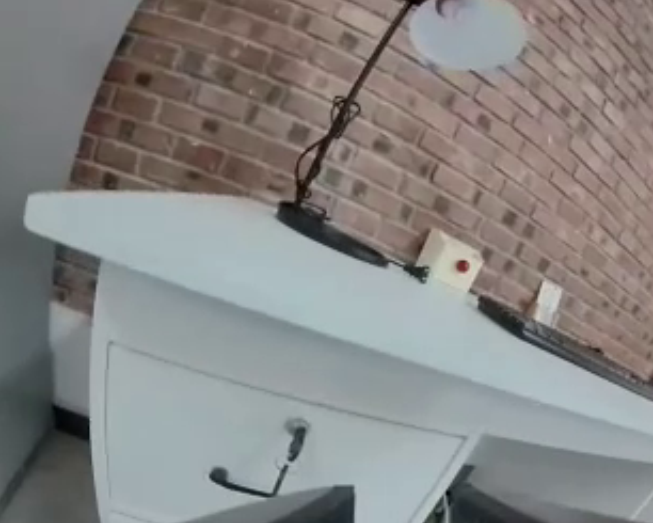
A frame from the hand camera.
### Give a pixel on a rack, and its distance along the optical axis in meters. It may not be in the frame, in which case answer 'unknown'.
unknown

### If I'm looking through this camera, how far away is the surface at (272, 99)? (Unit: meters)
0.679 m.

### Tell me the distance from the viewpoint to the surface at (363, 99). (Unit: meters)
0.688 m.

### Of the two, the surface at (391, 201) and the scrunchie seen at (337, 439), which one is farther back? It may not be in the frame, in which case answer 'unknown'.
unknown

